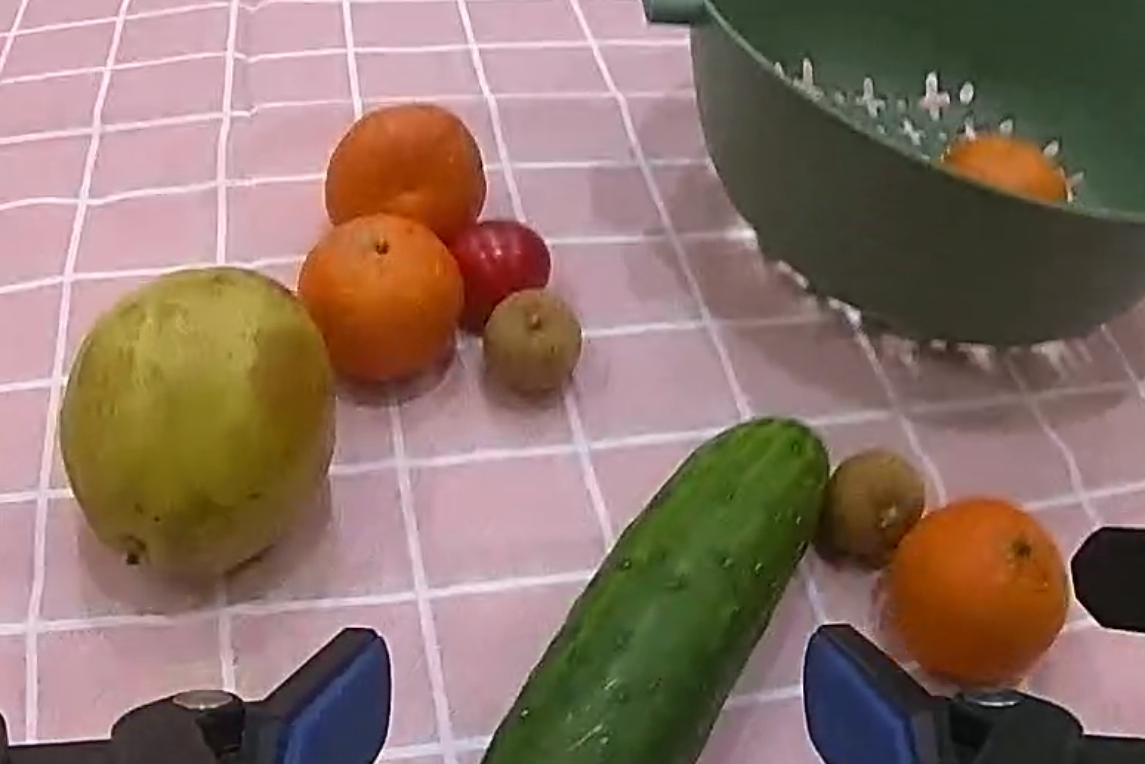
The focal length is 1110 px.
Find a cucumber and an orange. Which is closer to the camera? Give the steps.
Cucumber: pixel (593, 752), depth ≈ 18.4 cm
Orange: pixel (380, 290), depth ≈ 26.2 cm
Comparison: 18.4 < 26.2
Closer to the camera: cucumber
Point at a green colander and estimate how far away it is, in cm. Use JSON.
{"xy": [873, 24], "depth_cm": 40.1}
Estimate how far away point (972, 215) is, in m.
0.253
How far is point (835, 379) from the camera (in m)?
0.313
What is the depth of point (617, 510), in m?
0.270
